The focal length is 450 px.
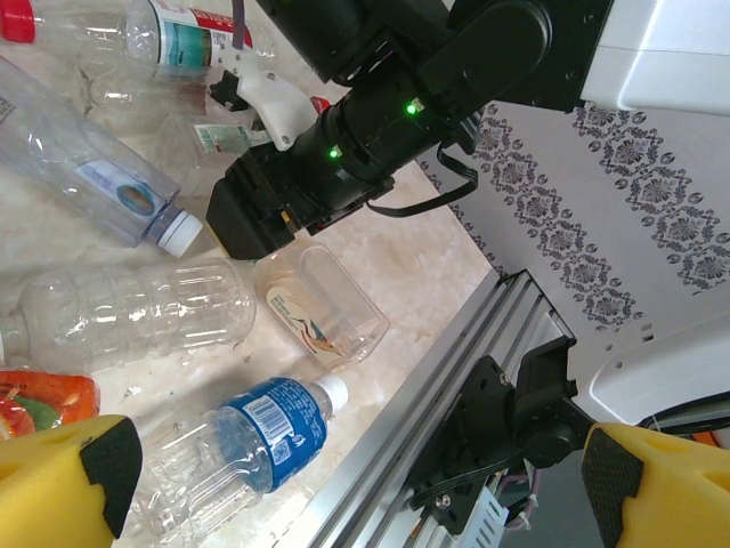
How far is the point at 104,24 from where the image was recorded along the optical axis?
35.5 centimetres

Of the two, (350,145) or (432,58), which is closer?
(432,58)

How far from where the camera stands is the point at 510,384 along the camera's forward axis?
0.529 meters

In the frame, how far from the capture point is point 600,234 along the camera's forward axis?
61.0cm

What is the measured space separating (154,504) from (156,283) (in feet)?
0.458

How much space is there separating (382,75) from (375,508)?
0.319 m

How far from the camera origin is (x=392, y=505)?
378 millimetres

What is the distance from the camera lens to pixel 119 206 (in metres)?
0.296

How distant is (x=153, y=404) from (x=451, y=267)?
1.276ft

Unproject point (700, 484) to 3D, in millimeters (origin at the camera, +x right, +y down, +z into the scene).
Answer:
(51, 30, 65)

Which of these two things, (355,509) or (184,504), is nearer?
(184,504)

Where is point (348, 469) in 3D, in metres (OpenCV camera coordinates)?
(-0.007, 0.156, 0.364)

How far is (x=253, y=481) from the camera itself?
0.907 ft

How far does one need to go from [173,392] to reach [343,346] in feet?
0.439

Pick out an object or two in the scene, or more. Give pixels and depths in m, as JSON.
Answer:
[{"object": "blue-labelled bottle", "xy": [248, 438], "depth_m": 0.270}]

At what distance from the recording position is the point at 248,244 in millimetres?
305

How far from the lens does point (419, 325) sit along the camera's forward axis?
19.27 inches

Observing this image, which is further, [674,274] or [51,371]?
[674,274]
